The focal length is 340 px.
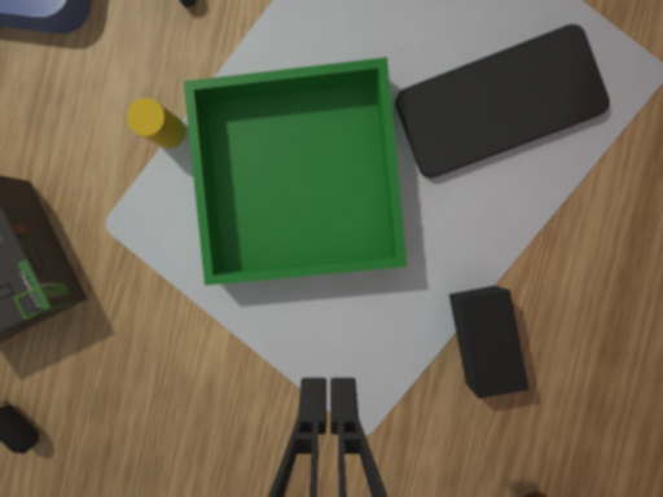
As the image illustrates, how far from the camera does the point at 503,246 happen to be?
0.932ft

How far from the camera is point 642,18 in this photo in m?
0.277

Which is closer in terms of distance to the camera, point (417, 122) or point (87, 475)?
point (417, 122)

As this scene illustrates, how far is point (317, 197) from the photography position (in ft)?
0.938

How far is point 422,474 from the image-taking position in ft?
0.955

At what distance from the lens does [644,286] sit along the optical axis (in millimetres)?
281

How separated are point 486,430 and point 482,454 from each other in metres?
0.022

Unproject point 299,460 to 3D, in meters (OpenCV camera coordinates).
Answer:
(-0.028, 0.185, 0.295)

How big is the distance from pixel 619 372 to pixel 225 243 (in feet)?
1.148

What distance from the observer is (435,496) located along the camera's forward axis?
0.291 m

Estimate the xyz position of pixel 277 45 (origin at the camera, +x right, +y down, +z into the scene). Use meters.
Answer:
(-0.046, -0.173, 0.288)

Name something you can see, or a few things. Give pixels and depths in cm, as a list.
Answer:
- block (488, 341): 25.9 cm
- cylinder (156, 123): 25.7 cm
- phone (503, 101): 27.4 cm
- plug (16, 431): 28.7 cm
- tray (295, 172): 28.6 cm

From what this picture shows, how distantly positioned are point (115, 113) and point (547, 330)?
416 millimetres

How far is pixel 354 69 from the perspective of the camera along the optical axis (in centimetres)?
25.8

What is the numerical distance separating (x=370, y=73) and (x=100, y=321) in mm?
313

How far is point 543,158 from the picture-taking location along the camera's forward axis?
0.923ft

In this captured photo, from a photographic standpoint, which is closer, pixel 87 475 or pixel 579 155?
pixel 579 155
